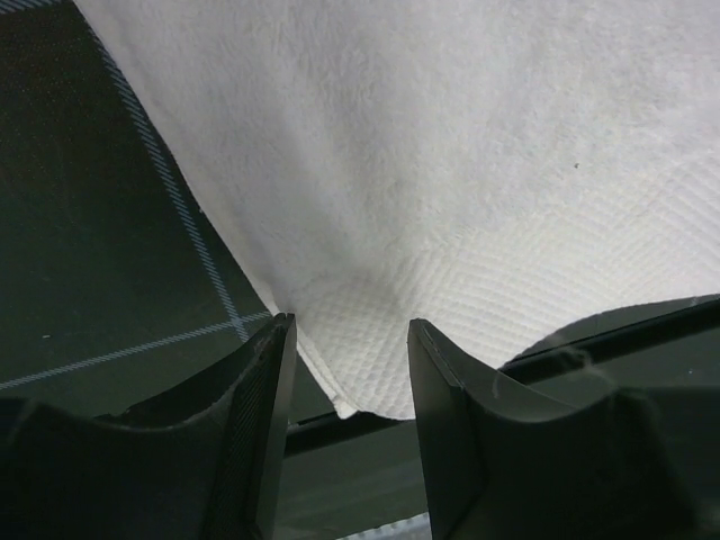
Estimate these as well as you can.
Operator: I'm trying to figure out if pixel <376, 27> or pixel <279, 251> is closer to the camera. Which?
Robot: Pixel <376, 27>.
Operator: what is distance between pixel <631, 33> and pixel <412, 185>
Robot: 74 mm.
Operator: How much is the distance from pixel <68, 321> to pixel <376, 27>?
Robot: 137 mm.
